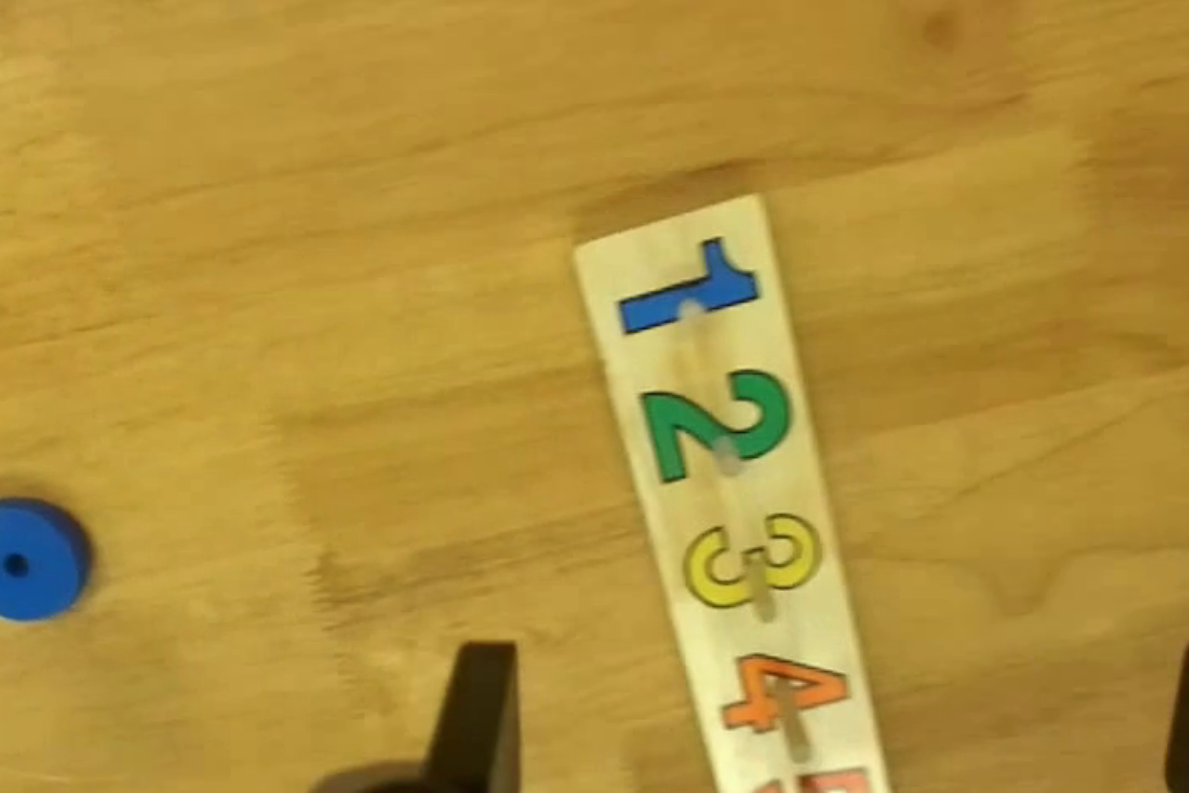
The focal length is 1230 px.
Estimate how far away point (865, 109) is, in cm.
33.7
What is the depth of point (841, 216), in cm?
34.7
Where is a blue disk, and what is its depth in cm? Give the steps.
Position in the image: (19, 556)
Edge pixels: (20, 499), (20, 621)
Size in pixels = 621 - 499 = 122 px
Physical size ≈ 3.9 cm
Depth = focal length · physical size / size in pixels = 1230 · 3.9 / 122 = 39.3 cm
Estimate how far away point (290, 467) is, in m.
0.369
